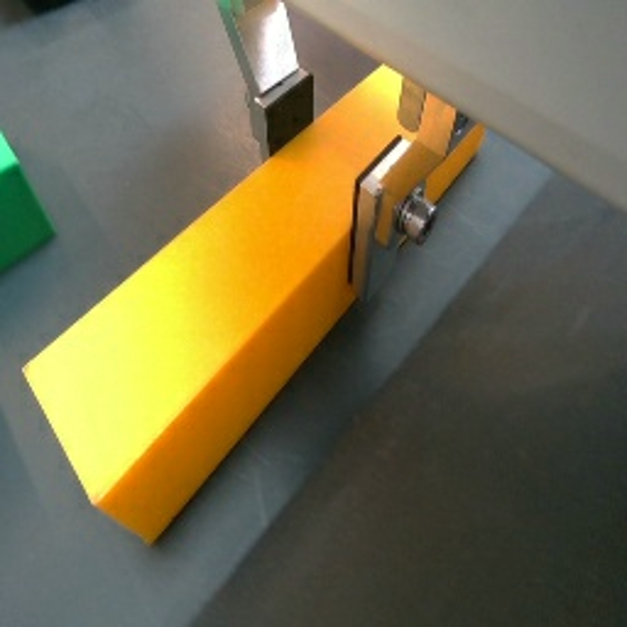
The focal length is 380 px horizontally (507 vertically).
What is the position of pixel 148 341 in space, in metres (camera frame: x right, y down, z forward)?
(-0.041, 0.005, 0.098)

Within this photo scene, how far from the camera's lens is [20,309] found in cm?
14.8

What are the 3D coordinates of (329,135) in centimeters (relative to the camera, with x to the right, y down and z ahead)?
(0.8, -4.7, 13.5)

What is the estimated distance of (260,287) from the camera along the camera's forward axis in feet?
0.35

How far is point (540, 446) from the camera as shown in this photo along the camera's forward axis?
0.259 ft

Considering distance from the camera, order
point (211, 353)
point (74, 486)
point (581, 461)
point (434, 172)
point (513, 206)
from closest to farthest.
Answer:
point (581, 461), point (211, 353), point (74, 486), point (434, 172), point (513, 206)

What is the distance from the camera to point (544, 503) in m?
0.07

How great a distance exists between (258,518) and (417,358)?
65 millimetres

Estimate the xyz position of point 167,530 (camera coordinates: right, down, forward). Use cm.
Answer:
(-4.3, 5.0, 11.7)

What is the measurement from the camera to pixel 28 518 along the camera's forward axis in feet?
0.39

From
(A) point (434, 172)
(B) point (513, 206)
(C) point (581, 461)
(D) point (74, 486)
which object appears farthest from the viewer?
(B) point (513, 206)

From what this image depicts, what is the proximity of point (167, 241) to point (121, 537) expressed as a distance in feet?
0.29

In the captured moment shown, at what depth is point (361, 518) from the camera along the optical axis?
9.2 cm

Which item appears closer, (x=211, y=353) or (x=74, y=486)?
(x=211, y=353)

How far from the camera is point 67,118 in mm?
197

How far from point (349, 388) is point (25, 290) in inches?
5.18

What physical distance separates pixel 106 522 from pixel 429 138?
0.423 feet

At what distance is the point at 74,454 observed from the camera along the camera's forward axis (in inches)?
3.37

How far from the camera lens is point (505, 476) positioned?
0.08 m

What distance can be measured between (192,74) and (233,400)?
16.9 centimetres

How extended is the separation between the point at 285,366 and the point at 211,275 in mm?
33

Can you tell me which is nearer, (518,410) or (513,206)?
(518,410)

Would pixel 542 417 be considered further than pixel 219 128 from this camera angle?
No
